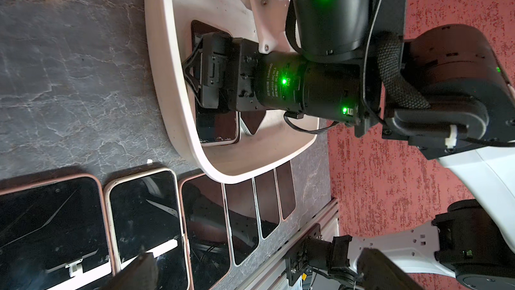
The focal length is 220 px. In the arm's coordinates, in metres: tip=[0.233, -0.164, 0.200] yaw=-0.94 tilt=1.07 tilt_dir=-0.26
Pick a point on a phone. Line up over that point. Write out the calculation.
Phone: pixel (217, 123)
Spot straight below the gripper: (99, 211)
Gap right in the image ≈ 0.137 m
Gap up in the image ≈ 0.097 m
Image right, in the arm's axes = (cos(yaw), sin(yaw)) = (cos(-0.94), sin(-0.94)) = (0.590, -0.808)
Image up, in the arm's axes = (-sin(yaw), cos(yaw)) = (0.808, 0.590)
Move = gap right · image right + gap up · image up = 0.137 · (0.590, -0.808) + 0.097 · (0.808, 0.590) = (0.159, -0.053) m
Goal = tip + move = (0.233, -0.164) + (0.159, -0.053) = (0.392, -0.217) m
Length of the move = √(0.159² + (-0.053)²) = 0.168 m
Lined up to begin with (within 0.02 m)? 0.168 ≥ 0.02, so no
